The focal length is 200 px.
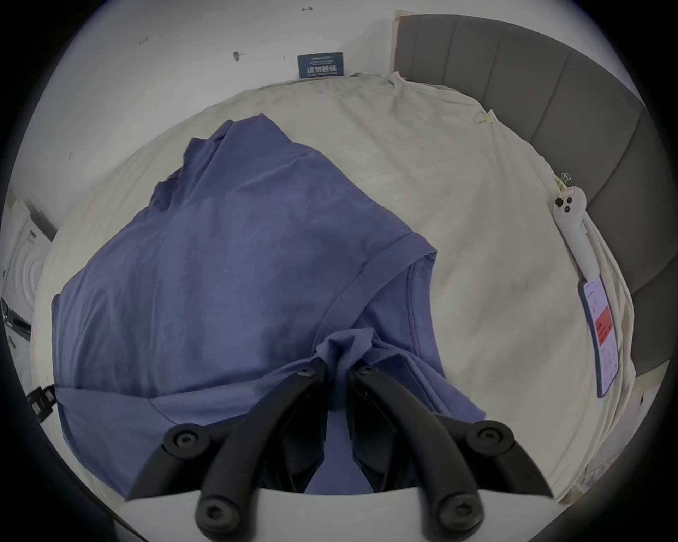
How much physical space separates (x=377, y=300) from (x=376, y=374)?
0.052 metres

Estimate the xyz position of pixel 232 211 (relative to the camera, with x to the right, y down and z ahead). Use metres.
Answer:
(-0.097, -0.055, 0.161)

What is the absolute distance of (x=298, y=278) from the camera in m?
0.133

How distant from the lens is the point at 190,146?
0.200m

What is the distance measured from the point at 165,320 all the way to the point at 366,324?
0.168m

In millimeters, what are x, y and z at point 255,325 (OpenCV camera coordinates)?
(-56, 36, 123)

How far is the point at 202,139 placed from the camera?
0.205m

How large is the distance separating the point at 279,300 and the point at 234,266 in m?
0.049

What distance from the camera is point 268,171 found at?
174 millimetres

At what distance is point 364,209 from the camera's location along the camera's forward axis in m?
0.152

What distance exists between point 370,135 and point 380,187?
10.9 cm

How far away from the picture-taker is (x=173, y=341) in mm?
123

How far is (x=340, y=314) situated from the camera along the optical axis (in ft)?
0.394

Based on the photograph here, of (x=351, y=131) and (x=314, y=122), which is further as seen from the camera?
(x=314, y=122)

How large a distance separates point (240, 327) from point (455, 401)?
0.150 meters

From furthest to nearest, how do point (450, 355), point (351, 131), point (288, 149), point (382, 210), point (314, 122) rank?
point (314, 122), point (351, 131), point (288, 149), point (382, 210), point (450, 355)

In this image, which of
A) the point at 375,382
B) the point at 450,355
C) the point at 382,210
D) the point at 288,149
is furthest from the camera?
the point at 288,149

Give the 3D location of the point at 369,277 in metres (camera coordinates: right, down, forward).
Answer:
(0.019, 0.004, 0.127)

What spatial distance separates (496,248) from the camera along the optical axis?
0.140 metres

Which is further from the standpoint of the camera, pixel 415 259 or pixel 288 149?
pixel 288 149

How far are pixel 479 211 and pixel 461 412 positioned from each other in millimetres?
172

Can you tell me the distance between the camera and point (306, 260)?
137mm
